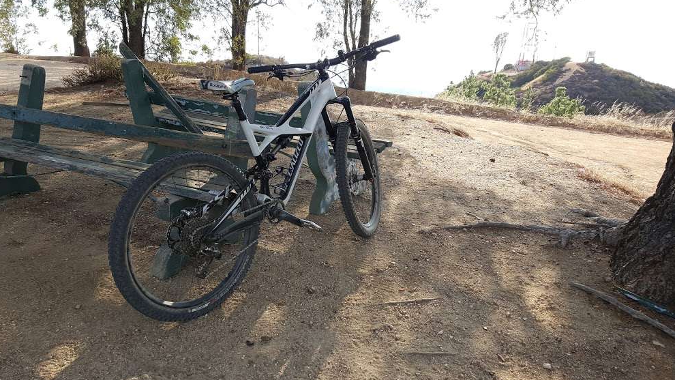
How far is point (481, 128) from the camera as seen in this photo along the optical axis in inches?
390

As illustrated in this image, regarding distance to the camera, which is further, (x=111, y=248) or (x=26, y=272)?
(x=26, y=272)

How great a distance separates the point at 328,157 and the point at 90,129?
1641 mm

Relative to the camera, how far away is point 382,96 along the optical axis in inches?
588

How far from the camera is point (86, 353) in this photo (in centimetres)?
203

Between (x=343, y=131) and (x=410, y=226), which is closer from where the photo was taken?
(x=343, y=131)

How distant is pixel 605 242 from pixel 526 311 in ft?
3.96

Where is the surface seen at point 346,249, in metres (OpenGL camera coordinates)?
(0.06, -0.43, -3.19)

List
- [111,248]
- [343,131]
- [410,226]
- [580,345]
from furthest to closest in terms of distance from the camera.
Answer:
[410,226] → [343,131] → [580,345] → [111,248]

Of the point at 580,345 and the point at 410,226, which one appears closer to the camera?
the point at 580,345

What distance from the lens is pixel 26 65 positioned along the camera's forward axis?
346 cm

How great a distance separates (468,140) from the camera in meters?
7.16

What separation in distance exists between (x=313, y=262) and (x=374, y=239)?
0.62m

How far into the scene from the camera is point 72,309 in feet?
7.57

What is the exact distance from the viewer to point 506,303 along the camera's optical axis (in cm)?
265

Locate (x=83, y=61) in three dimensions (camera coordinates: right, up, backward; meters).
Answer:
(-9.44, 4.79, -16.42)

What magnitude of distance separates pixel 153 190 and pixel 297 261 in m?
1.19

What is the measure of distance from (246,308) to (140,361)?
1.97 ft

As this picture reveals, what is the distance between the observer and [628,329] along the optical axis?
2.45 meters

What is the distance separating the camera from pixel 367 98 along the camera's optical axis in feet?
48.8

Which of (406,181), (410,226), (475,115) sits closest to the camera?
(410,226)

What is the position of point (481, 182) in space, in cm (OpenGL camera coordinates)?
(159, 8, -495)

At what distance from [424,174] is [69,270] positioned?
3622mm
